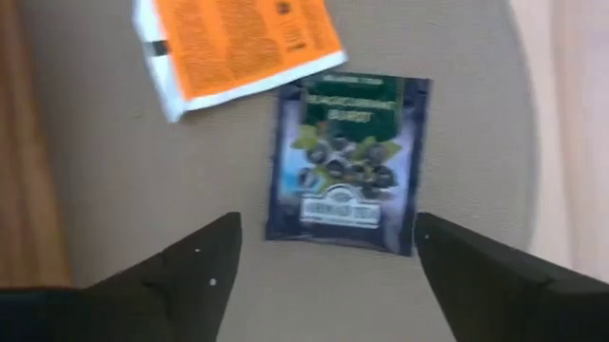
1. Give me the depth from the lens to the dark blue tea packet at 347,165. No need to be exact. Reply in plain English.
The dark blue tea packet at 347,165 has a depth from the camera of 13 centimetres.
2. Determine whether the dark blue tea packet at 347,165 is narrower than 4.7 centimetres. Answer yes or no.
no
